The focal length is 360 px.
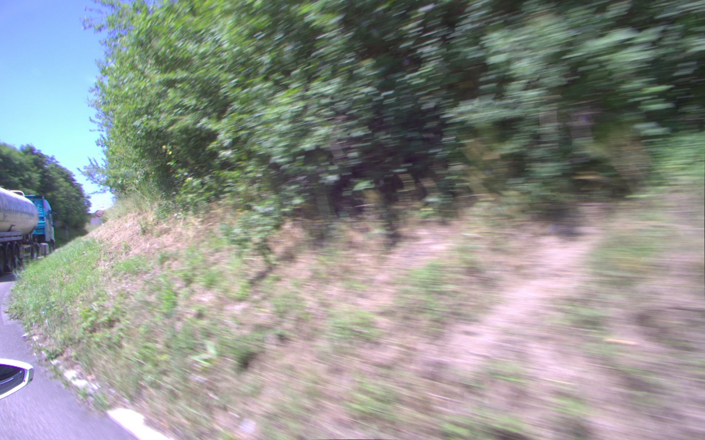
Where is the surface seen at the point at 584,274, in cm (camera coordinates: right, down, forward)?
(143, 28, 222)

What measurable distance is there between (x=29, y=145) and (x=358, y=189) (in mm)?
65434

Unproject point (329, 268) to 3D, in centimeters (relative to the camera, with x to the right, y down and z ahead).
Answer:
(-21, 36, 323)

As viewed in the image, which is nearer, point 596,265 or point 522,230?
point 596,265

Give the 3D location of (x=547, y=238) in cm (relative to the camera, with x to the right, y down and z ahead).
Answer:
(139, 8, 258)

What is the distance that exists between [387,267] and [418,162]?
1.30 m

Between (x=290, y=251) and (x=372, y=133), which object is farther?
(x=290, y=251)

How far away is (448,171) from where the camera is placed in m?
3.53

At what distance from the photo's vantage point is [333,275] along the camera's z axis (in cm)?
322

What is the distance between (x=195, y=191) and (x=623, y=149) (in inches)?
242

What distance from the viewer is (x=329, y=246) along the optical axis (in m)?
3.68

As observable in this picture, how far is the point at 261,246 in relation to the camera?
3.76 m

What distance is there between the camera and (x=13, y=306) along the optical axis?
7.24 meters

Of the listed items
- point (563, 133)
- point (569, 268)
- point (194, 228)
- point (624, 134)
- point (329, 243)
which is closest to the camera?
point (569, 268)

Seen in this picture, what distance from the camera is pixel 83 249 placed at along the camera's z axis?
376 inches

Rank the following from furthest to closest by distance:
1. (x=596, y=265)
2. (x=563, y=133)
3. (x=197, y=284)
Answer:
(x=197, y=284) > (x=563, y=133) > (x=596, y=265)

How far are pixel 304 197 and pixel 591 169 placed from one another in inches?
111

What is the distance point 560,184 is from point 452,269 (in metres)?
1.02

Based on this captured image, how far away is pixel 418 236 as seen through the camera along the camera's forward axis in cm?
330

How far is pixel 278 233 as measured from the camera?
3897 millimetres

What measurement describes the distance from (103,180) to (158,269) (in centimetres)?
1359

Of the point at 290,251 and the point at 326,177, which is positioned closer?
the point at 326,177

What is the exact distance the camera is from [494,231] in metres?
2.70
